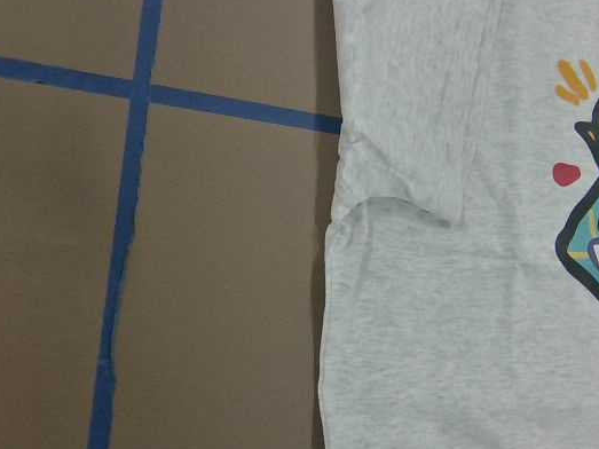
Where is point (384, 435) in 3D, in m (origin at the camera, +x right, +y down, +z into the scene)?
(0.046, 0.114, 0.293)

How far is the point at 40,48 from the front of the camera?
254mm

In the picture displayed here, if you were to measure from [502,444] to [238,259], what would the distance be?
0.190 meters

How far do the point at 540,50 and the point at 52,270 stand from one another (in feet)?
1.070

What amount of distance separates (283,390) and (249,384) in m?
0.019

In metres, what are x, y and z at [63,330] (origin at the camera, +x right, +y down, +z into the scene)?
(-0.111, 0.050, 0.248)

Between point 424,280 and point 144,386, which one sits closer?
point 144,386

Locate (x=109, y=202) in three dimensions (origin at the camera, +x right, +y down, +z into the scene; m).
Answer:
(-0.094, -0.011, 0.259)

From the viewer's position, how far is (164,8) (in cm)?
27.5

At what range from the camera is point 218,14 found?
285mm

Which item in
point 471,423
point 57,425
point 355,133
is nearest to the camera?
point 57,425

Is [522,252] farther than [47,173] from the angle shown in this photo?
Yes

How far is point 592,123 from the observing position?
0.364m

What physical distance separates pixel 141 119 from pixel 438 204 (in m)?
0.170

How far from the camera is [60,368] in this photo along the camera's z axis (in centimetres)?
24.6

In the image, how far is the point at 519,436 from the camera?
0.322m

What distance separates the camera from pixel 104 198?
10.18 inches

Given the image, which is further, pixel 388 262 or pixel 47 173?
pixel 388 262

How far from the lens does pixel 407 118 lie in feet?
1.004

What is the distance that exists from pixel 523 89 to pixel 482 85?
3.3 cm

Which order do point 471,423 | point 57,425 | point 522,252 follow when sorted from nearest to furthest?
point 57,425, point 471,423, point 522,252

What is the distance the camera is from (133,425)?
25.5cm
